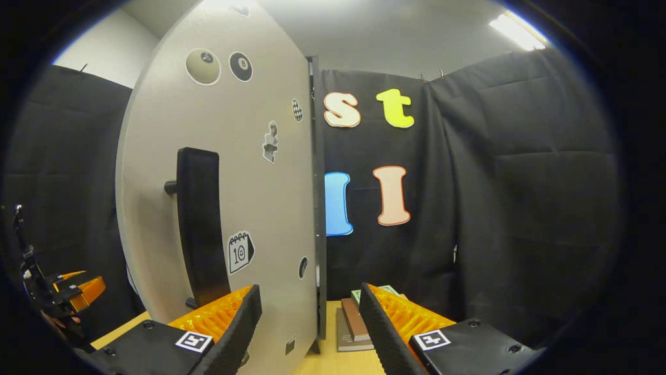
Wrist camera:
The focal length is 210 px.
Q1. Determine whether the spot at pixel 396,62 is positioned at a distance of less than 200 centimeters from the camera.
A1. yes

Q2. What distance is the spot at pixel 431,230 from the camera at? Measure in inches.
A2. 32.3

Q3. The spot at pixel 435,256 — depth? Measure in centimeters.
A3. 78.7

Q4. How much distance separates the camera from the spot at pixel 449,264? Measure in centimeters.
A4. 74.7

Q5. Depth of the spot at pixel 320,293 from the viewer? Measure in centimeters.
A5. 39.9

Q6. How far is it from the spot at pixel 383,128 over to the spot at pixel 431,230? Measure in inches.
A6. 21.9

